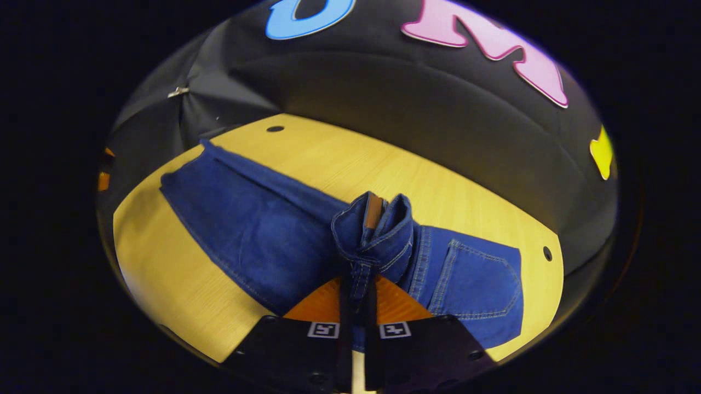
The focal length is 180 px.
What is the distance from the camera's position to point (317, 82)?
1.125ft

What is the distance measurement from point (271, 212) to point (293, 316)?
6.95 inches

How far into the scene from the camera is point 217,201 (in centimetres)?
21.9

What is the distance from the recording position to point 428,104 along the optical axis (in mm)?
278

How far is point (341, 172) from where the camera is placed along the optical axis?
312 mm

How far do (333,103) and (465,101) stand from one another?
1.033 feet

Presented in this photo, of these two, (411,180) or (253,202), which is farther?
(411,180)

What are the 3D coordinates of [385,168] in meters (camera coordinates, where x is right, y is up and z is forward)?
(0.068, 0.074, 0.338)

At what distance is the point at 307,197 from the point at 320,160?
0.13 m

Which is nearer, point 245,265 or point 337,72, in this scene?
point 245,265

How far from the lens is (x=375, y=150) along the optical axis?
386 mm

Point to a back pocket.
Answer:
(476, 284)

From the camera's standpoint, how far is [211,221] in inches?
7.52

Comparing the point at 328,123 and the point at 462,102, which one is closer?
the point at 462,102

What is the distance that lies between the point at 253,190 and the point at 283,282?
6.60 inches

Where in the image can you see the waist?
(374, 233)

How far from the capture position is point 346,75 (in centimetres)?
29.8

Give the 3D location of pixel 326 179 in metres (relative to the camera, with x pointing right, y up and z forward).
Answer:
(-0.044, 0.042, 0.294)

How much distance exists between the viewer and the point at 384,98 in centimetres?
31.4
